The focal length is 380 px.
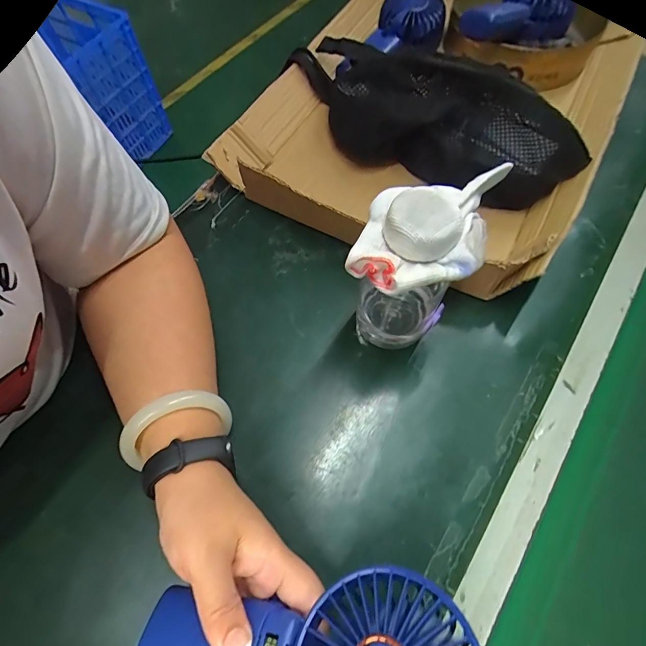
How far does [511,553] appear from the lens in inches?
11.01

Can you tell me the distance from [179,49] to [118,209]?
185.2 cm

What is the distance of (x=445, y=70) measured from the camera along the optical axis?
0.362 m

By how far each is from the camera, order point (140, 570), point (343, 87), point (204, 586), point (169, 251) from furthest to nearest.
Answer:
point (343, 87)
point (169, 251)
point (140, 570)
point (204, 586)

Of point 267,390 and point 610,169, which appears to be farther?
point 610,169

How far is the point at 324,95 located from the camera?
1.470 feet

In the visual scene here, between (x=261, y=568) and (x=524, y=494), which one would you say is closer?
(x=261, y=568)

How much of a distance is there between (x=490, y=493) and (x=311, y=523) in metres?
0.138

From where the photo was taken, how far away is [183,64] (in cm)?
167.0

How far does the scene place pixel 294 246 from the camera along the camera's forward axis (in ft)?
1.299

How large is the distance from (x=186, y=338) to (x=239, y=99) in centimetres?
161.6

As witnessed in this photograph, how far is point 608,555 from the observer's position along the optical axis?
0.295 metres

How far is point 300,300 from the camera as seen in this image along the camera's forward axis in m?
0.367

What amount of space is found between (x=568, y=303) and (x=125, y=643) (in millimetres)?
447

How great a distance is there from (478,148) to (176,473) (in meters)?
0.392

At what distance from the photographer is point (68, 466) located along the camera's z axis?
0.304 metres

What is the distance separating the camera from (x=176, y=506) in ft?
0.738

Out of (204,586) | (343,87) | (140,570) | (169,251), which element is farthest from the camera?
(343,87)

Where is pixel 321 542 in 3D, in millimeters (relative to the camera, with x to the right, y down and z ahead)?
(-1, 164, 287)

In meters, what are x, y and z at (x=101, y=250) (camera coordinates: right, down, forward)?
(-0.159, -0.052, 0.275)

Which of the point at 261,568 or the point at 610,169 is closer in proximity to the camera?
the point at 261,568

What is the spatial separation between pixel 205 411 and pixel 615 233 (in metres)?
0.439

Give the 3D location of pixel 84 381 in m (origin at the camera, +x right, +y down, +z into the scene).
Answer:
(-0.200, 0.049, 0.322)
